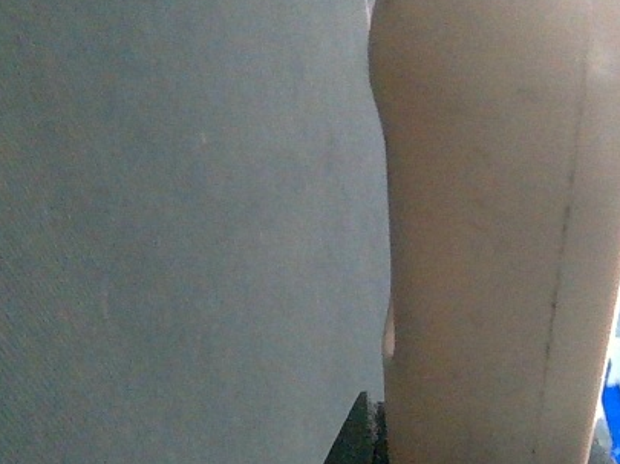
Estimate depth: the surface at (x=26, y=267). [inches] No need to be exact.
9 in
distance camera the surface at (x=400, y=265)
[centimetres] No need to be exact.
6 cm
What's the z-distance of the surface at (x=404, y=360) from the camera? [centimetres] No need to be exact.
7 cm
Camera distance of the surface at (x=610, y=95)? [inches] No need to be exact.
2 in
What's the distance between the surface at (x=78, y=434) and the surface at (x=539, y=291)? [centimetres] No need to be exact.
23 cm
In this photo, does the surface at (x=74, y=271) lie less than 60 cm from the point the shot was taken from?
yes
